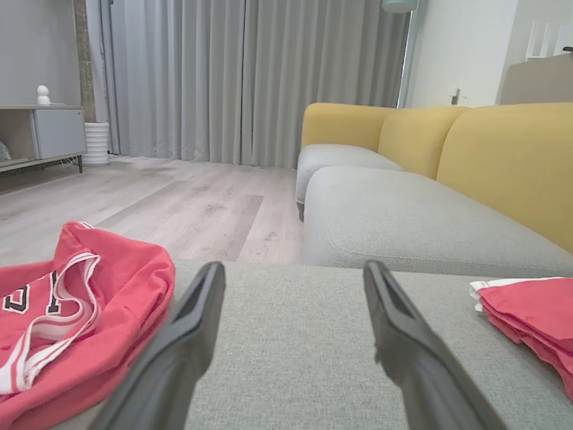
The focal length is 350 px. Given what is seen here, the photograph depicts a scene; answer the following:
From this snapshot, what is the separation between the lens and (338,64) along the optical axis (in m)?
3.584

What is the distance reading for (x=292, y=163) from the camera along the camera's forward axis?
3.806m

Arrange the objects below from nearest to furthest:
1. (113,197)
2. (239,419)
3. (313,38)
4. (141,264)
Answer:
(239,419)
(141,264)
(113,197)
(313,38)

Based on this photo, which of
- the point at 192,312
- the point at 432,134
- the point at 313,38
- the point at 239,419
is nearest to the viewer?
the point at 192,312

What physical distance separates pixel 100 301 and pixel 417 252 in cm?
55.9

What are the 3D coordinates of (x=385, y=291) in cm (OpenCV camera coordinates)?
(2.6, 2.0, 9.0)

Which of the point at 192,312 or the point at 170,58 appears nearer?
the point at 192,312

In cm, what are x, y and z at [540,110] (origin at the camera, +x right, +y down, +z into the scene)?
(77.7, -32.2, 107.8)

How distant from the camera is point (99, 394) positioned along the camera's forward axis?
23.5 centimetres

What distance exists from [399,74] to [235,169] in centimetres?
188.4

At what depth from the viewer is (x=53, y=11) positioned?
2.866 metres

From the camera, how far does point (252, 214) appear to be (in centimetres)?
204.5

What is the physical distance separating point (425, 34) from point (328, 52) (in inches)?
36.68

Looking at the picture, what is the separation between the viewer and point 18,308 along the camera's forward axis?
32.9 centimetres

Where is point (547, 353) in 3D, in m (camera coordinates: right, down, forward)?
(0.217, 0.114, 0.276)

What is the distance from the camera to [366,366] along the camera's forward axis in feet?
0.930

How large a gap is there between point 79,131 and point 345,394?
118.17 inches

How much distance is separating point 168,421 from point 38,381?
0.739 feet

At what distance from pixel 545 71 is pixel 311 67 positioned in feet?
7.990

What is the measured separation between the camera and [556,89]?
138.4 cm

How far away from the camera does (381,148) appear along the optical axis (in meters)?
2.734

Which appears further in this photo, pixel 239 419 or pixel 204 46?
pixel 204 46

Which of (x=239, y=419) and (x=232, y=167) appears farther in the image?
(x=232, y=167)
